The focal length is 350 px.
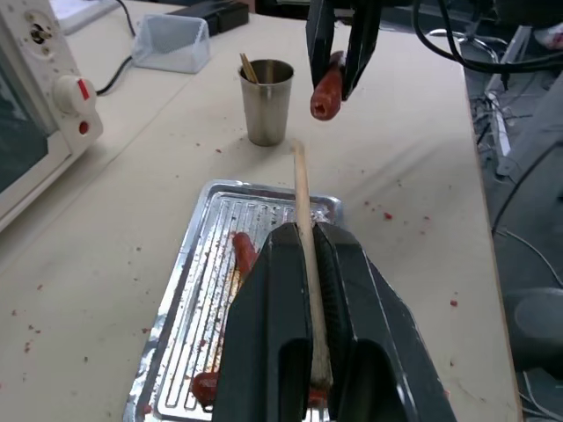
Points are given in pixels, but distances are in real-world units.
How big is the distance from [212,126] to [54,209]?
0.656 ft

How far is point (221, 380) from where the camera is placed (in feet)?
0.181

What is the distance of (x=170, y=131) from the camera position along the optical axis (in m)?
0.427

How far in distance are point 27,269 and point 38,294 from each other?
0.031m

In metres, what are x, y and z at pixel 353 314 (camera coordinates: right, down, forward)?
(0.013, 0.018, 0.062)

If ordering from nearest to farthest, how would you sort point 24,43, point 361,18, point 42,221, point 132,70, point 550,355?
point 361,18 < point 24,43 < point 42,221 < point 550,355 < point 132,70

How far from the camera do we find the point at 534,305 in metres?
0.406

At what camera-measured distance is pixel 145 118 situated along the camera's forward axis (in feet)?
1.468

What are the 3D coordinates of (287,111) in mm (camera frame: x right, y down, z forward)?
(9, -114, 388)

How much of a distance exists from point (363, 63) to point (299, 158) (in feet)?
0.338

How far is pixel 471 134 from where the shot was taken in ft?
1.411

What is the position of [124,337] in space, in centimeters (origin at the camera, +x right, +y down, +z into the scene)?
(-11.0, 8.9, 24.4)

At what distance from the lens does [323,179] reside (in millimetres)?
363

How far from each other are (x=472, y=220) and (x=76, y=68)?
0.403 metres

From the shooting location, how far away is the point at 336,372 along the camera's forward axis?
0.064 metres

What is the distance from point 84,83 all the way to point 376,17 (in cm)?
26.6

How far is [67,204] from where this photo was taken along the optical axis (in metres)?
0.339

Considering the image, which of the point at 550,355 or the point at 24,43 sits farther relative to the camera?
the point at 550,355

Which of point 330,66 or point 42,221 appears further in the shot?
point 42,221

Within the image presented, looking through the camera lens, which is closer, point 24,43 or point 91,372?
point 91,372

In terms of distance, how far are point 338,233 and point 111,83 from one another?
0.520 m

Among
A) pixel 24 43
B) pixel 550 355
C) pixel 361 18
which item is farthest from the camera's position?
pixel 550 355

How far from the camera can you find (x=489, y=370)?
0.227m
